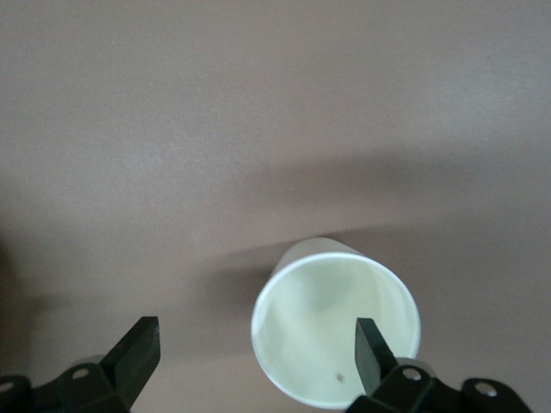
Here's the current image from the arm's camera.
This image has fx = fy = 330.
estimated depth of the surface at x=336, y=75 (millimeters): 219
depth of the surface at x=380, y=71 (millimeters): 219
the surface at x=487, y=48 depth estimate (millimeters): 216
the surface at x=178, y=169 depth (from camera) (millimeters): 228
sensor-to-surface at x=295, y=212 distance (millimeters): 230
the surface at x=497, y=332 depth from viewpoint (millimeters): 239
